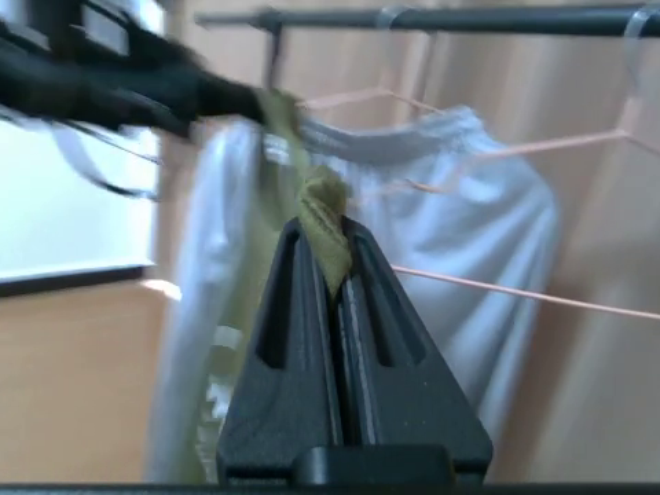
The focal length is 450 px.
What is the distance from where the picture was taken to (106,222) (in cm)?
170.1

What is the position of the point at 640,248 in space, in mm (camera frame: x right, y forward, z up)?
(331, 499, -1)

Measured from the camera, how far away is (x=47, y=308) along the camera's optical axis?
1.546 metres

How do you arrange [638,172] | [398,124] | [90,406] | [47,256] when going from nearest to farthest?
[638,172] < [398,124] < [90,406] < [47,256]

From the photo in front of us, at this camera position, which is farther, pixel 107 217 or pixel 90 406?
pixel 107 217

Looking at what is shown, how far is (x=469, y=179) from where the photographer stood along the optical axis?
0.611 m

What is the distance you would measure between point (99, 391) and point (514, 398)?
3.691 feet

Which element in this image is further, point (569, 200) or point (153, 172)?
point (153, 172)

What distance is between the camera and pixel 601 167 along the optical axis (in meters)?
0.509

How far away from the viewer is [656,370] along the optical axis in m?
0.508

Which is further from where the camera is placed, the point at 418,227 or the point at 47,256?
the point at 47,256

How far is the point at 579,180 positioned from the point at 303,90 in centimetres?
47.4

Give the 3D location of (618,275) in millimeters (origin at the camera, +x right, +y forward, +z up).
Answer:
(320, 517, -32)

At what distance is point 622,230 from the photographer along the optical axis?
508 millimetres

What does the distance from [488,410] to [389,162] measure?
385 mm

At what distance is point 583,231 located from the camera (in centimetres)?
53.2

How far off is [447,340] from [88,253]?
1.553 m

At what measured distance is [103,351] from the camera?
138.2cm

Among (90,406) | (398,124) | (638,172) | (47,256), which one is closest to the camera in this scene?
(638,172)

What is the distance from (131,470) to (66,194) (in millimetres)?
1065

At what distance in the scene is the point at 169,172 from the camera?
4.038ft

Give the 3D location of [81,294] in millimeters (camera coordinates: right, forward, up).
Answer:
(-974, 1653, -187)

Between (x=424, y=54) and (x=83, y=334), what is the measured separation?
1.398 m
